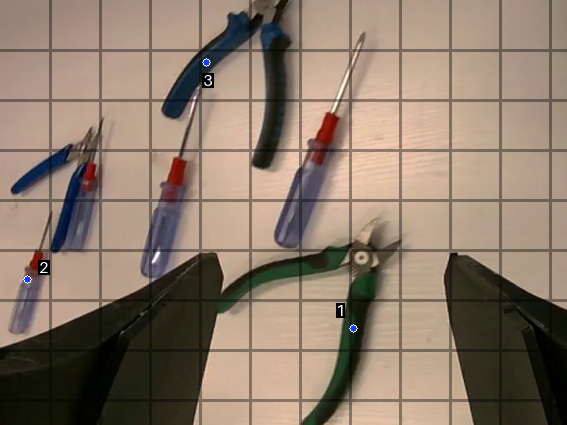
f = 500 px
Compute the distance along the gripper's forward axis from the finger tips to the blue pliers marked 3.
About 26.3 centimeters
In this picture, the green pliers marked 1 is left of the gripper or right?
Right
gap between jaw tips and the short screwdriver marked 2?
About 44.3 centimeters
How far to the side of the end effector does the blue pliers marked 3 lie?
10.2 centimeters to the left
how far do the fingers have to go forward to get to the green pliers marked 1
About 7.0 centimeters
